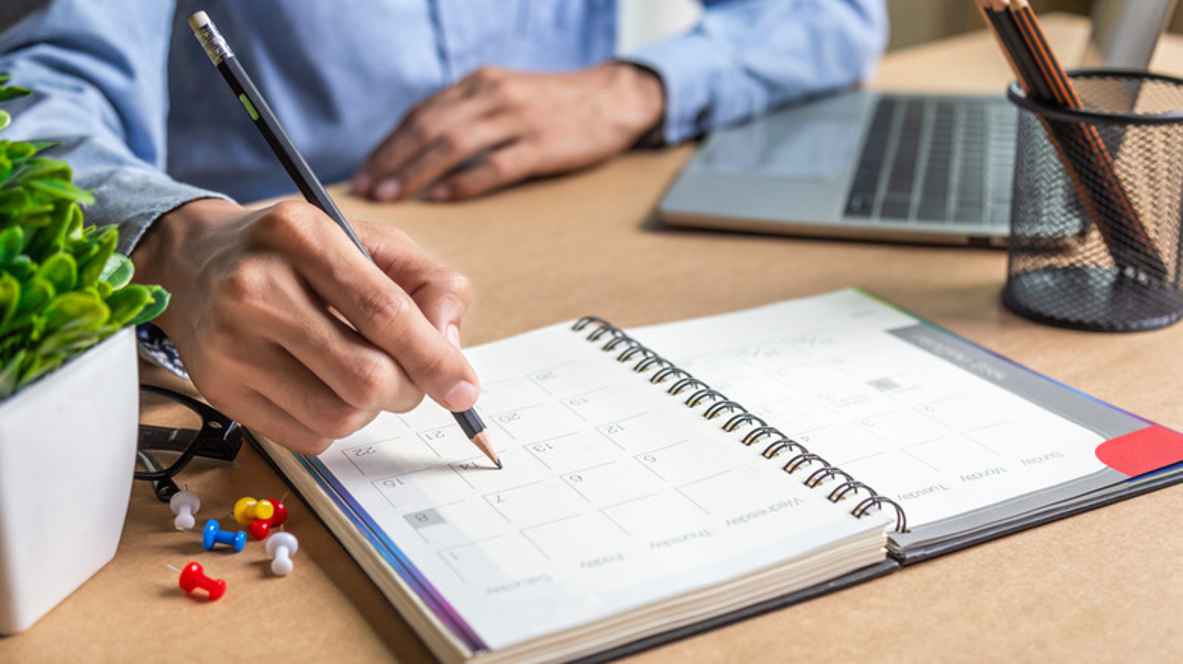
- which is deeper the laptop keyboard or the eyeglasses
Return JSON.
- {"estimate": "laptop keyboard"}
- Tell me the distance from the viewpoint to the laptop at pixel column 859, row 170. Answer in millimeters. Return JSON.
- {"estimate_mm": 886}
- So is the spot at column 1051, row 166 further from the camera than 1000 millimeters, would you say? Return JSON.
- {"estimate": false}
- What's the length of the vector from the eyeglasses at pixel column 179, row 437 to the laptop keyboard at pixel column 936, row 162 (millimeters)? Return JSON.
- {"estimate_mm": 456}
- I'd like the distance from the camera to the spot at column 1006, row 306. Answer in millimeters. Return JSON.
- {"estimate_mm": 742}
